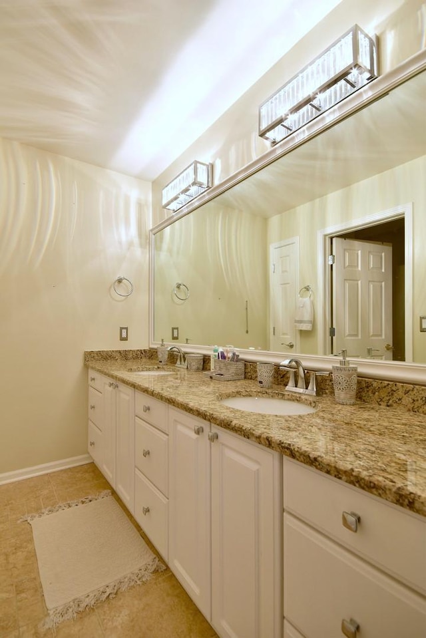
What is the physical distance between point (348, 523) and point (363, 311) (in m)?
0.80

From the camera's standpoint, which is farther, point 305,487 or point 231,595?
point 231,595

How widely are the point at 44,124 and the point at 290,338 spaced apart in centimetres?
209

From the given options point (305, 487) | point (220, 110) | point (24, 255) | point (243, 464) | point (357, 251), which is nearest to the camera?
point (305, 487)

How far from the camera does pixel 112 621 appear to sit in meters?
1.19

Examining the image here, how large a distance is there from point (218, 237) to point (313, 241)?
0.84 m

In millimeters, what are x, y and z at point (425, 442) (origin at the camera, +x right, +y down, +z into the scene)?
(523, 303, 789)

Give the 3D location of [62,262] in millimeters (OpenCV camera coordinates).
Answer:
(-1157, -434, 2465)

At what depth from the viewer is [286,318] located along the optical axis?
1.57m

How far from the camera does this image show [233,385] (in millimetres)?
1589

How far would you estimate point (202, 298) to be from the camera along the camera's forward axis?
232cm

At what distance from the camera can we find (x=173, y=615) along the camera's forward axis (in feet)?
3.98

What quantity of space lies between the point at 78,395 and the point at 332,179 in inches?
90.6

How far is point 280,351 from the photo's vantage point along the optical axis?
62.9 inches

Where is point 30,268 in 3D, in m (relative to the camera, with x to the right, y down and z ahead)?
(-1.32, -0.37, 2.33)

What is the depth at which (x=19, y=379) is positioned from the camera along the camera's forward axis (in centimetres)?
230

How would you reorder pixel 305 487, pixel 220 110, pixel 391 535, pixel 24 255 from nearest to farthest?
pixel 391 535 < pixel 305 487 < pixel 220 110 < pixel 24 255

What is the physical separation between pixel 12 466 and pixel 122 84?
8.38 feet

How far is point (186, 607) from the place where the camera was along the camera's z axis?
4.09ft

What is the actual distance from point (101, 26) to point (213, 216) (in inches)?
42.3

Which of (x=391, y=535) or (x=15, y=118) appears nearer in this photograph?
(x=391, y=535)

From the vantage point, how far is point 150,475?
58.5 inches

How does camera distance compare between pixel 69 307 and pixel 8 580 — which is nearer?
pixel 8 580
